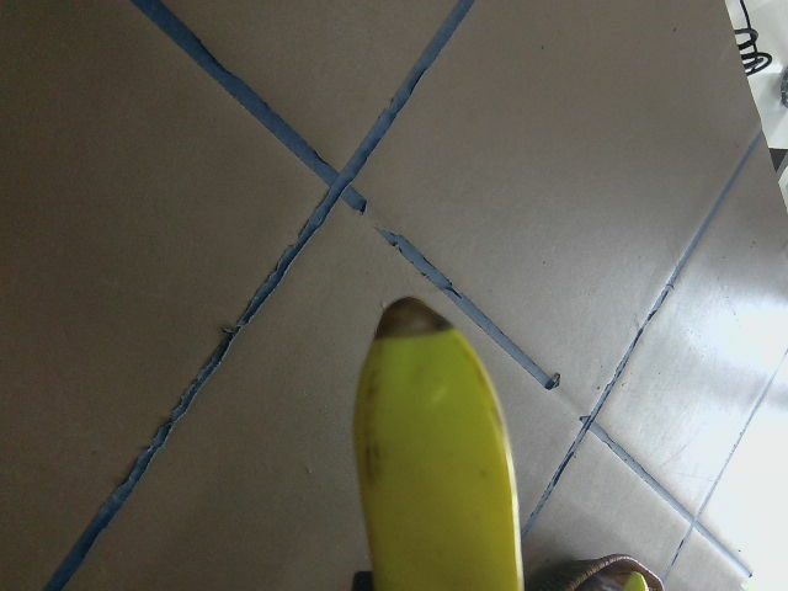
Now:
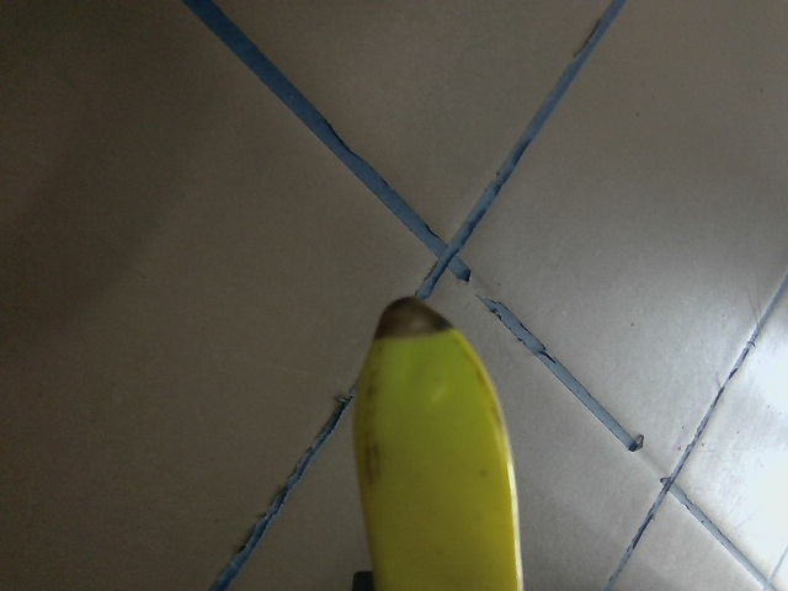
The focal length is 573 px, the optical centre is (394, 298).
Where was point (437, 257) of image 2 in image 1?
[329, 186]
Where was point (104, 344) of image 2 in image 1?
out of view
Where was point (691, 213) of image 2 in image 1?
[603, 151]
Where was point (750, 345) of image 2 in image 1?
[669, 287]
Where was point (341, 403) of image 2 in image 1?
[228, 334]
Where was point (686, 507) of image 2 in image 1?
[608, 446]
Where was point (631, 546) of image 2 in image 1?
[551, 482]
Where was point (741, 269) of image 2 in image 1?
[659, 210]
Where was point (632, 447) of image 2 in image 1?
[548, 385]
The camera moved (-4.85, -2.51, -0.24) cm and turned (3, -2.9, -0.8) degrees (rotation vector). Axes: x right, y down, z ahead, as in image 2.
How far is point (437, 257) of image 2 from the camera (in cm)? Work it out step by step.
In image 1: (329, 186)
Lens distortion: small
Without the rotation = (329, 186) rotated by (-3, 2.9, 0.8) degrees = (360, 217)
Parallax in x = 360 - 437 = -77 px
Pixels from centre = 360 - 394 = -34 px
Depth = (focal length * move right - pixels from centre * move ahead) / parallax = (573 * (-4.85) - (-34) * (-0.24)) / (-77) = (-2779.05 - 8.16) / (-77) = -2787.21 / (-77) = 36.2 cm
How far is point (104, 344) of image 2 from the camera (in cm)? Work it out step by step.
In image 1: out of view, so can't triangulate
Depth by eye: about 26.6 cm
